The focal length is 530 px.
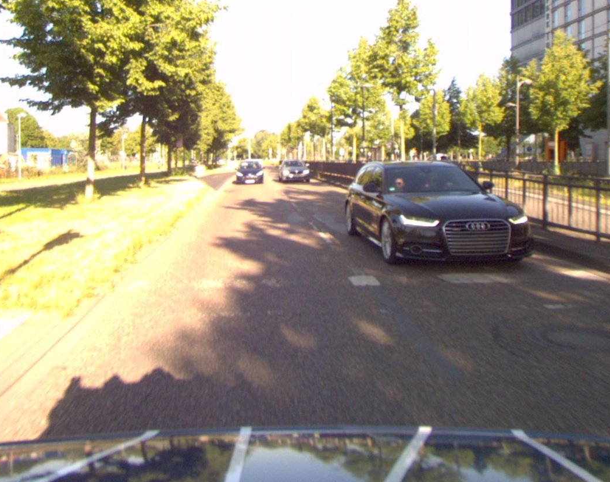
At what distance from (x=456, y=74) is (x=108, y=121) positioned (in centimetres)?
6397

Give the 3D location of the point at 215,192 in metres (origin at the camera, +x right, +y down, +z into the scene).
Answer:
(-4.68, -2.47, 26.22)

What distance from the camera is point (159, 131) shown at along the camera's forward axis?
121ft

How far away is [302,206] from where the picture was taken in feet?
57.8

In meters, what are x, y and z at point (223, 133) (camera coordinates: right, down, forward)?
(-12.27, -15.61, 74.90)

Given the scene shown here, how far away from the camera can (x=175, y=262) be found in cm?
853

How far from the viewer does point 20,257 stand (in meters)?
8.64

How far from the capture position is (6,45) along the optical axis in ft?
50.7

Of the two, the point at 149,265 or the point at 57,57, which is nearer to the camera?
the point at 149,265

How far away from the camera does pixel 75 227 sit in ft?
42.7

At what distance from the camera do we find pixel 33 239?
1113 centimetres

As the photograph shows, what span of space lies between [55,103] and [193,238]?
11592 millimetres

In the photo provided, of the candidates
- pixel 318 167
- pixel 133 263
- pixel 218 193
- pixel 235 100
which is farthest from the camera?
pixel 235 100

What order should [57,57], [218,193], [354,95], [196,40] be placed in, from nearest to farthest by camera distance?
1. [57,57]
2. [196,40]
3. [218,193]
4. [354,95]

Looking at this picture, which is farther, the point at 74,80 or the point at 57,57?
the point at 74,80

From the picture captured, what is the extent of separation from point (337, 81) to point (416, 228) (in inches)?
885

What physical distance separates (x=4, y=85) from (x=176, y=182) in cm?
1633

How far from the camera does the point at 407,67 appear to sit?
18873 mm

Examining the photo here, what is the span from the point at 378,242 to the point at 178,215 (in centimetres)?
707

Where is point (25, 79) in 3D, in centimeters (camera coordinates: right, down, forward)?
(-977, -552, 1681)

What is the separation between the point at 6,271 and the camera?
739cm

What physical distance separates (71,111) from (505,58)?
5355cm

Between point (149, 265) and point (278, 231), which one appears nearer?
point (149, 265)
